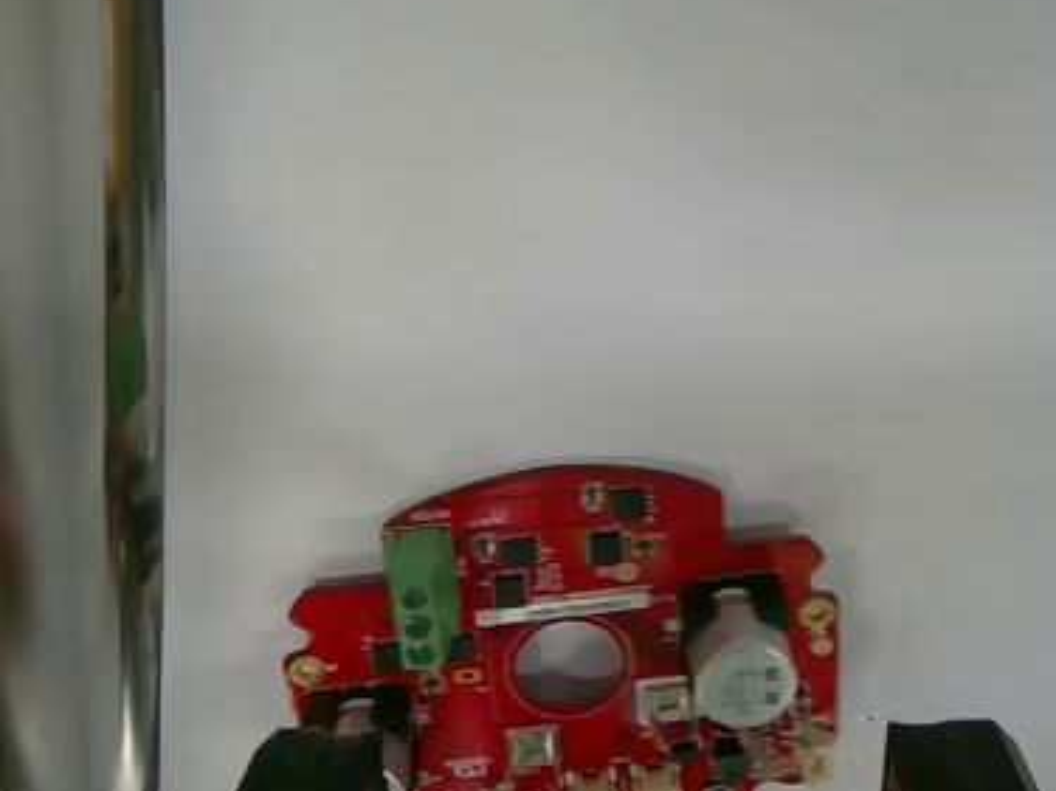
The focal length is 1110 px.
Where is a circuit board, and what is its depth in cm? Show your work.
Position in the image: (570, 685)
Edges: (410, 731), (835, 610)
Apparent span = √((835 - 410)² + (731 - 610)²) = 442 px
Real span ≈ 7.4 cm
Distance = focal length × real span / apparent span = 1110 × 7.4 / 442 = 18.6 cm
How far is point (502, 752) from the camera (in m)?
0.188
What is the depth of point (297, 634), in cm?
18.3
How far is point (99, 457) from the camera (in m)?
0.153
